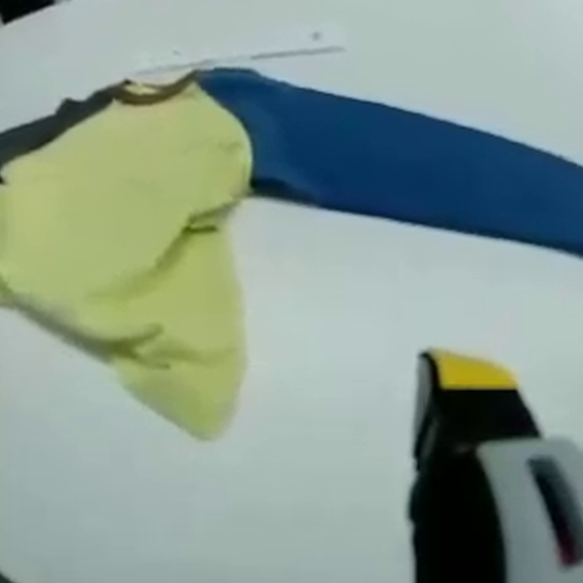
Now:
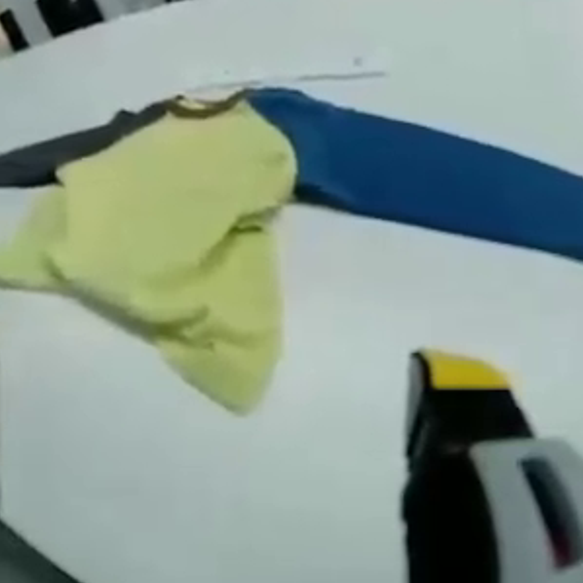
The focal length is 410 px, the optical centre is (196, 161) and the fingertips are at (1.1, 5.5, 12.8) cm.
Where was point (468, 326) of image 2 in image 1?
[449, 326]
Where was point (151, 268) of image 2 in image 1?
[99, 277]
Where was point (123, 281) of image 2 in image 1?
[71, 294]
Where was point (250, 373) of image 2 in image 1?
[212, 395]
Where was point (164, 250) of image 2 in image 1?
[113, 256]
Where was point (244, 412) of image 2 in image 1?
[209, 437]
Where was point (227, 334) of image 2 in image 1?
[183, 352]
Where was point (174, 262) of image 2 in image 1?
[124, 270]
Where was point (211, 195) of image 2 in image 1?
[161, 191]
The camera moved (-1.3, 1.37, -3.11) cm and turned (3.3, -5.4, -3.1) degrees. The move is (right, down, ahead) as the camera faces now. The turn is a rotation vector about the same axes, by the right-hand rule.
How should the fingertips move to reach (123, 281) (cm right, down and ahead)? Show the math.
Same point in image 1: (71, 294)
Lens distortion: too large to triangulate
Estimated depth ~ 30.7 cm
Right of the camera ~ -5.6 cm
Down from the camera ~ 9.4 cm
Offset = (right, down, depth) - fingertips = (-5.6, 9.4, 30.7) - (1.1, 5.5, 12.8) = (-6.7, 3.9, 17.9) cm
Between the fingers? no
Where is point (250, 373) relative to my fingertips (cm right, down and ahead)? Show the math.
Same point in image 1: (212, 395)
Lens distortion: significant, but it mostly cancels in the depth
Without the rotation = (212, 395) rotated by (-3.3, 5.4, 3.1) degrees = (238, 431)
Parallax in y = 431 - 373 = 58 px
Pixels from centre = 431 - 161 = 270 px
Depth = (focal length * move down - pixels from centre * move ahead) / parallax = (410 * 1.37 - 270 * (-3.11)) / 58 = (561.7 - (-839.7)) / 58 = 1401.4 / 58 = 24.2 cm
Right of the camera ~ 3.5 cm
Down from the camera ~ 14.0 cm
Offset = (right, down, depth) - fingertips = (3.5, 14.0, 24.2) - (1.1, 5.5, 12.8) = (2.4, 8.5, 11.4) cm
Between the fingers? no
